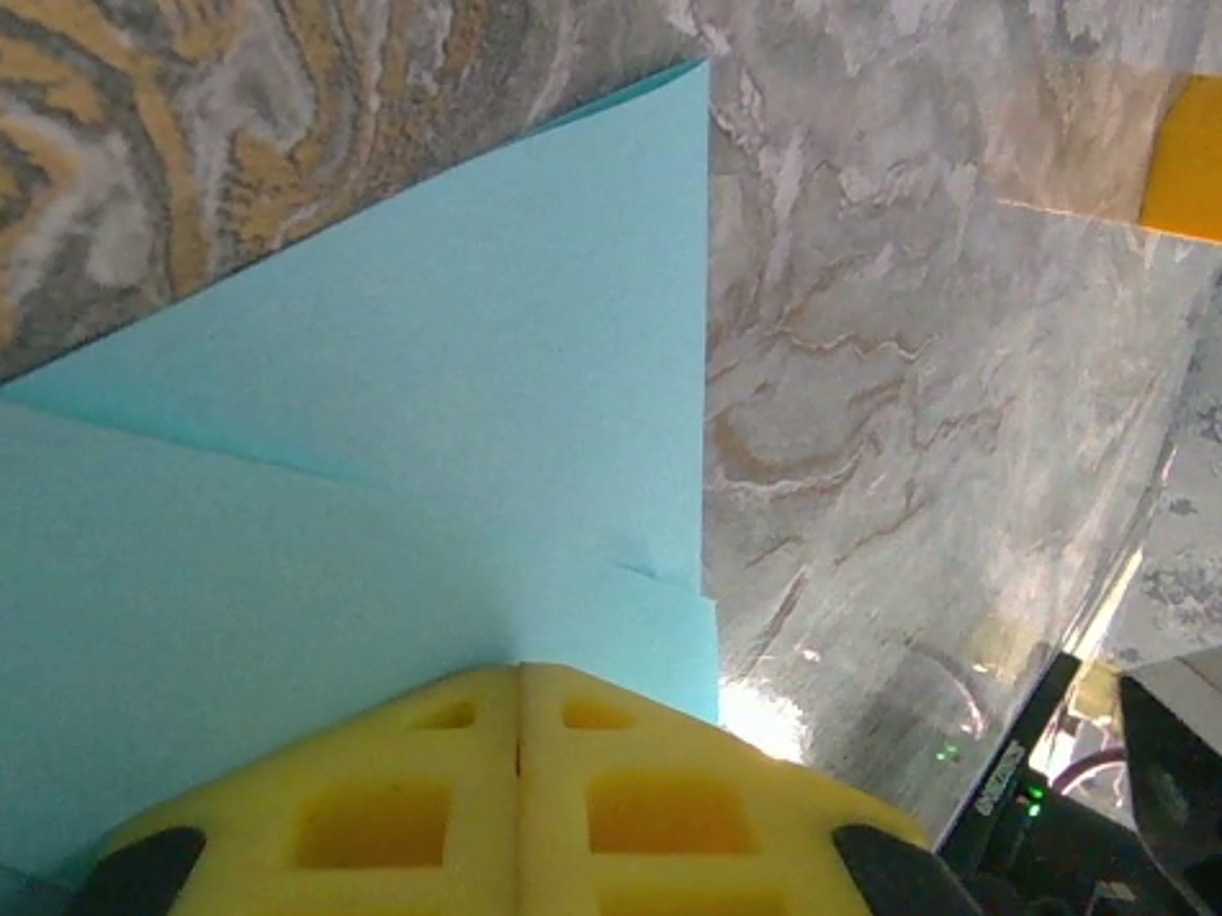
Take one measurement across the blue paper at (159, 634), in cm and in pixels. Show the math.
Real span: about 2.5 cm
Endpoints: (109, 826), (207, 453)
Apparent span = sqrt((207 - 109)^2 + (826 - 453)^2) = 386 px
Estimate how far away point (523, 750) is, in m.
0.073
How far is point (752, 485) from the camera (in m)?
0.125
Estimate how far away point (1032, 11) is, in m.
0.154
